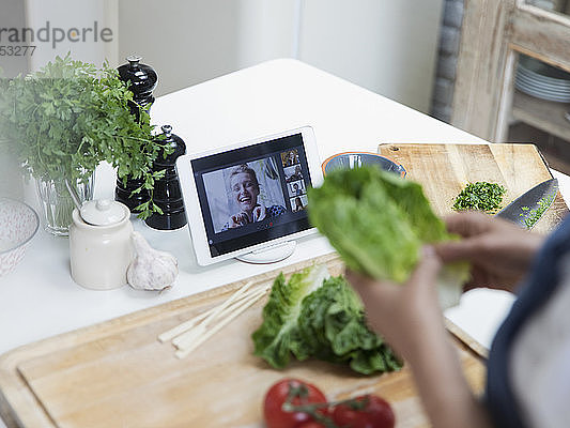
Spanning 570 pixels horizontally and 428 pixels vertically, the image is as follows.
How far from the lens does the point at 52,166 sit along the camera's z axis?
1216 mm

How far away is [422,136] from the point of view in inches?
72.1

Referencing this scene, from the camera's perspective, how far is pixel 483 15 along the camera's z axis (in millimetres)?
2856

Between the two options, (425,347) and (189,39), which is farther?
(189,39)

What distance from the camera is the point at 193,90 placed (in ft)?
6.45

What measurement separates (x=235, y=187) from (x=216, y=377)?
1.12ft

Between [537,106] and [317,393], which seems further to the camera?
[537,106]

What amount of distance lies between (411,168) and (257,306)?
57cm

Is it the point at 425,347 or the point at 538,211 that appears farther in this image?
the point at 538,211

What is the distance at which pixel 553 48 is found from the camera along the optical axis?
2.65 metres

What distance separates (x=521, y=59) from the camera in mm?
2820

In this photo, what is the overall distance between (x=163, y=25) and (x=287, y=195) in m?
1.66

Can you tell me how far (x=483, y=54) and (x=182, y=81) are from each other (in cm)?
113

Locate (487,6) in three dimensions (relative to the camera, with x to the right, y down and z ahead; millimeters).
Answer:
(733, -750, 2835)

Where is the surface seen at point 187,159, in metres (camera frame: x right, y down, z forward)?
(-0.16, -0.09, 1.26)

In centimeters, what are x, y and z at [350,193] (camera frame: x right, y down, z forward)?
(7, -2, 89)

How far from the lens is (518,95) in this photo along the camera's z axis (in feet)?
9.45

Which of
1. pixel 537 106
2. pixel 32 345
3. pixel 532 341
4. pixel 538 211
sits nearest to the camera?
pixel 532 341

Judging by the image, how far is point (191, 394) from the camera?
1.06 metres

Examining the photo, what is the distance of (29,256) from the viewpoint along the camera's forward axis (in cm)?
135

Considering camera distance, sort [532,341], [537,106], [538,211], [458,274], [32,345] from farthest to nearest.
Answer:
[537,106] > [538,211] > [32,345] > [458,274] > [532,341]

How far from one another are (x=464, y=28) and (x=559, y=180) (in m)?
1.41

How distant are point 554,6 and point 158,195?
179cm
